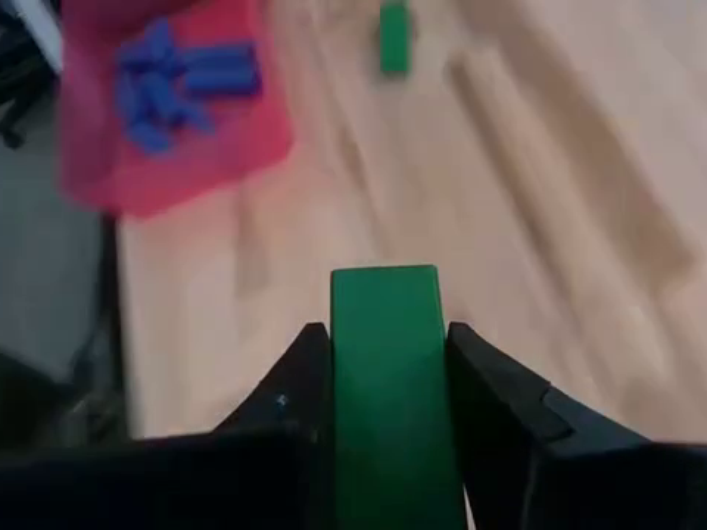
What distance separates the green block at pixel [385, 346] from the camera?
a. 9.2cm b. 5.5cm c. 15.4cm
a.
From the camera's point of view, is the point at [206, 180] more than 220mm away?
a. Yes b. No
a.
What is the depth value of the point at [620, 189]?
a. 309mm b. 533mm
a.
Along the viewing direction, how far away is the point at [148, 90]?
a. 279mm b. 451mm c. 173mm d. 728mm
b.
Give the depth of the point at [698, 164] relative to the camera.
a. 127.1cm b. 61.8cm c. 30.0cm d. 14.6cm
c.
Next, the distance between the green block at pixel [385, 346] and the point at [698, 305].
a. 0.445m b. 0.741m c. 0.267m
c.
